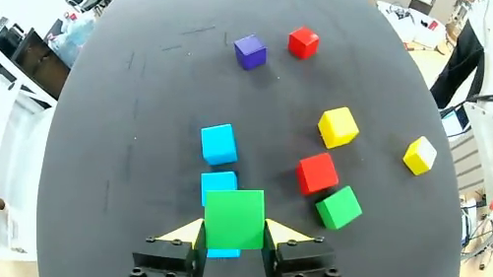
Q: If the green cube at (x=234, y=213) is handed over to where the yellow cube at (x=337, y=124) sits, which way does it travel in the image, right or left? Answer in JSON.
A: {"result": "right"}
Q: If the green cube at (x=234, y=213) and the yellow cube at (x=337, y=124) exchange spots in this image, where does the green cube at (x=234, y=213) sit relative to the yellow cube at (x=337, y=124), right or left? Answer in JSON.
A: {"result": "right"}
Q: Does the green cube at (x=234, y=213) miss out on being the less distant of it and the yellow cube at (x=337, y=124) from the lens? Answer in JSON.
A: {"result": "no"}
Q: If a torch held at the camera lights two identical objects, which ends up lit more strongly, the purple cube at (x=251, y=52) or the green cube at (x=234, y=213)? Answer in JSON.
A: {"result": "the green cube"}
